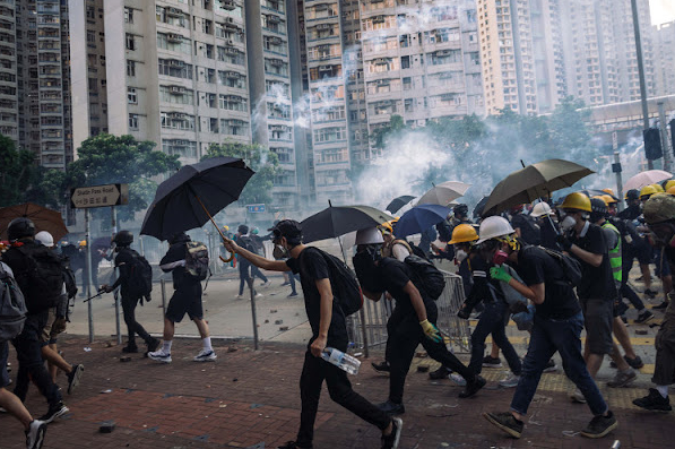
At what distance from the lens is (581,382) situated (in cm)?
408

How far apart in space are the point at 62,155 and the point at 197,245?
72411mm

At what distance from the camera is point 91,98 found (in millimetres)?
59355

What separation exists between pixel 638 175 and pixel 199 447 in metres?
10.5

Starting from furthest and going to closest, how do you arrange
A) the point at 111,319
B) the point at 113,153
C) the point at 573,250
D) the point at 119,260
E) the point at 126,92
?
1. the point at 126,92
2. the point at 113,153
3. the point at 111,319
4. the point at 119,260
5. the point at 573,250

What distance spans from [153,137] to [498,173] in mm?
34096

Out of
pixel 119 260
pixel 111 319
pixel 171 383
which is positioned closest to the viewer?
pixel 171 383

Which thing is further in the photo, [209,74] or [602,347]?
[209,74]

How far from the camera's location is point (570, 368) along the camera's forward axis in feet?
13.4

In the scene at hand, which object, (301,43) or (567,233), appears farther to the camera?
(301,43)

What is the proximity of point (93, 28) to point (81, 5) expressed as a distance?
8.74ft

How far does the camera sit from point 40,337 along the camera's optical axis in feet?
18.7

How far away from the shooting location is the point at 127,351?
8.30m

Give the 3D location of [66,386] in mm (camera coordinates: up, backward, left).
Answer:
(-2010, -6635, 3374)

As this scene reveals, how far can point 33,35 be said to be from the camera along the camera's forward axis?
7885 cm

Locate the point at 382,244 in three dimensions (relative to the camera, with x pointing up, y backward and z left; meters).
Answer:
(-0.20, -5.31, -0.46)

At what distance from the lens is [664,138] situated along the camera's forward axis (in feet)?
53.7

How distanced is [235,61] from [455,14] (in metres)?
26.1

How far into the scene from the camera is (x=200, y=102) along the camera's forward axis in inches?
2230

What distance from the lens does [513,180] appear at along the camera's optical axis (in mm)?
5059

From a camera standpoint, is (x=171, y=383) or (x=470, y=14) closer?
(x=171, y=383)

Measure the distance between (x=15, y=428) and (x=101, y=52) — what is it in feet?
214

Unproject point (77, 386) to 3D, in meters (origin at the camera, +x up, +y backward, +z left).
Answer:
(-1.98, -6.53, 3.19)
